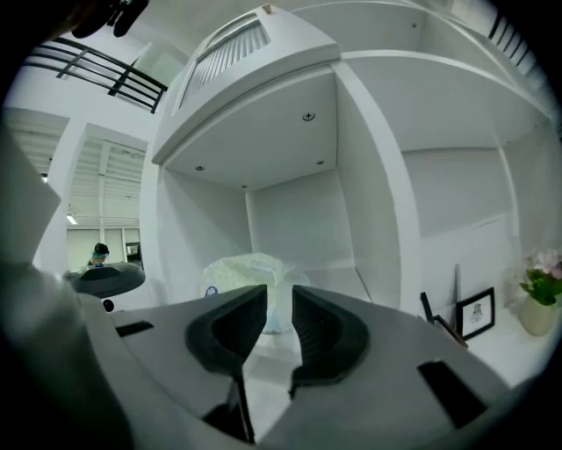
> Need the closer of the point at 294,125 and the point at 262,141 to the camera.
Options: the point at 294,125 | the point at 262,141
the point at 294,125
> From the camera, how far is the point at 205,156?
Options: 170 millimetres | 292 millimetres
170 millimetres
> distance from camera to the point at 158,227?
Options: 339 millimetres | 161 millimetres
161 millimetres
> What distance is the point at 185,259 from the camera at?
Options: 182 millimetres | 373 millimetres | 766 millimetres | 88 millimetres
182 millimetres
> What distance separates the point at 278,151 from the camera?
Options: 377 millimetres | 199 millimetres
199 millimetres
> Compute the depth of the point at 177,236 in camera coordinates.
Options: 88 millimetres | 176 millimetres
176 millimetres
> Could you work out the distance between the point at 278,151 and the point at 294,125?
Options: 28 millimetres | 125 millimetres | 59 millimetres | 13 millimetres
59 millimetres
